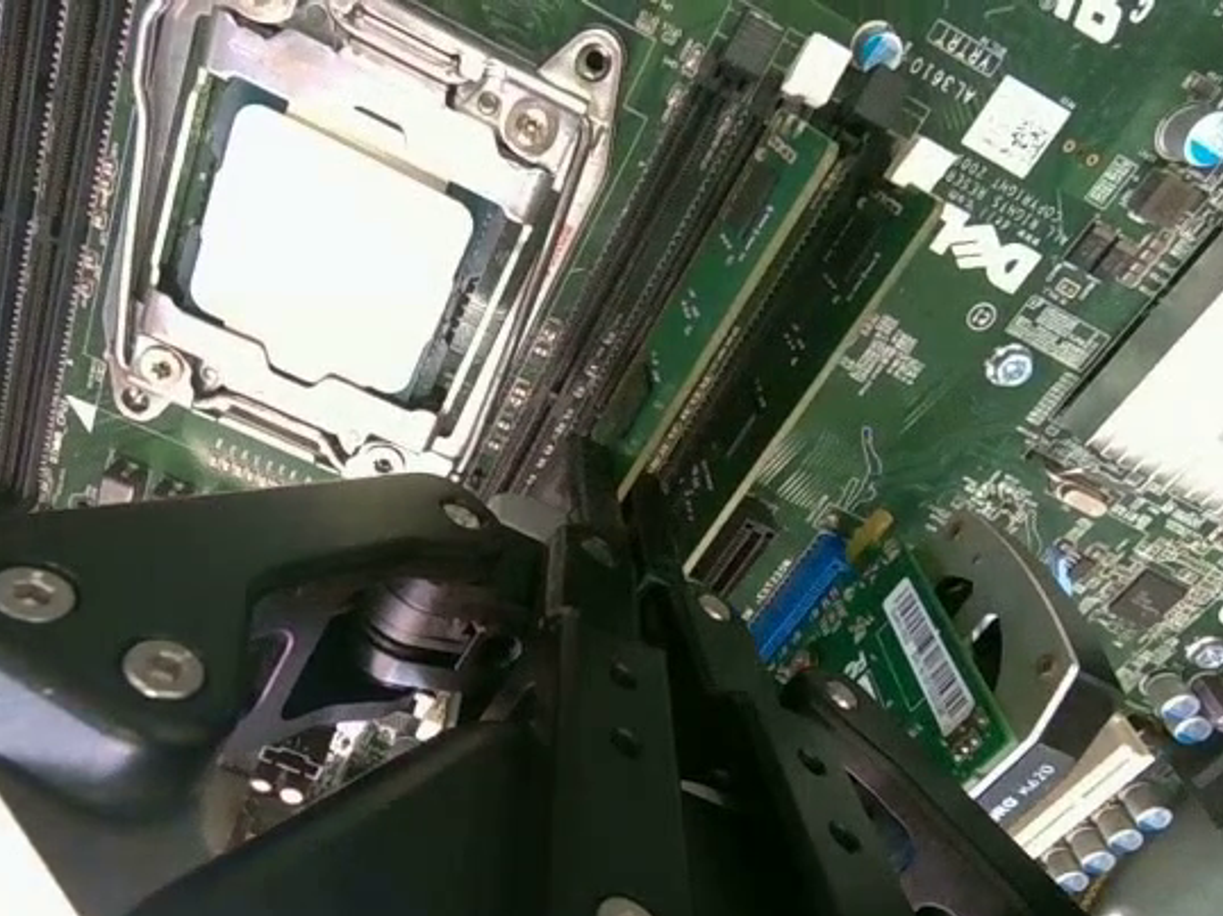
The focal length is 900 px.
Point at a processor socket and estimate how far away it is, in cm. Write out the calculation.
Location: (378, 187)
Opposite edges: (146, 187), (560, 269)
Size in pixels = √((560 - 146)² + (269 - 187)²) = 422 px
Real size ≈ 7.5 cm
Depth = focal length × real size / size in pixels = 900 × 7.5 / 422 = 16.0 cm
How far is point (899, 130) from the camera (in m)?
0.131
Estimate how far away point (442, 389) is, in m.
0.173
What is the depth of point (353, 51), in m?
0.142
